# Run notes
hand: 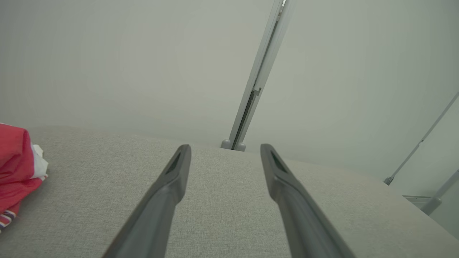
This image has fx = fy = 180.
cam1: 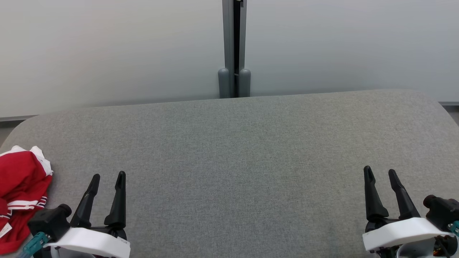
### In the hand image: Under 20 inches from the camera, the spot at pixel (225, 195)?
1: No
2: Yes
2

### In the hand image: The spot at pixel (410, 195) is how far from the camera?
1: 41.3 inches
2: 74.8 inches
1

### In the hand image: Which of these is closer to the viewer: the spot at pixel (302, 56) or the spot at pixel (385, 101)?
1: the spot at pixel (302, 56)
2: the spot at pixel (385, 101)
1

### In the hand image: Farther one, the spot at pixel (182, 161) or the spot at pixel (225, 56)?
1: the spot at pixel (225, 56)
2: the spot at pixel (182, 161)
1

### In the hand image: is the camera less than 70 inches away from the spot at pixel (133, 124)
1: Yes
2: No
1

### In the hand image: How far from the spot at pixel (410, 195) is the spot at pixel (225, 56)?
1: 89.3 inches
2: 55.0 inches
2

